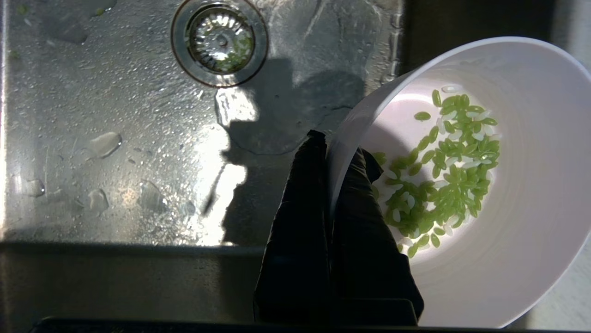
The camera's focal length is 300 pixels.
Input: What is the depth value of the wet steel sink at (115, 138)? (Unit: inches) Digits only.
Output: 14.7
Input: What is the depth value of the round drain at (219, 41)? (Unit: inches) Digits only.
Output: 14.9
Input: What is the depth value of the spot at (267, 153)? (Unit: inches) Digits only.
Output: 15.8
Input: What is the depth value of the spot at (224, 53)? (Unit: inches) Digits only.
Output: 15.0
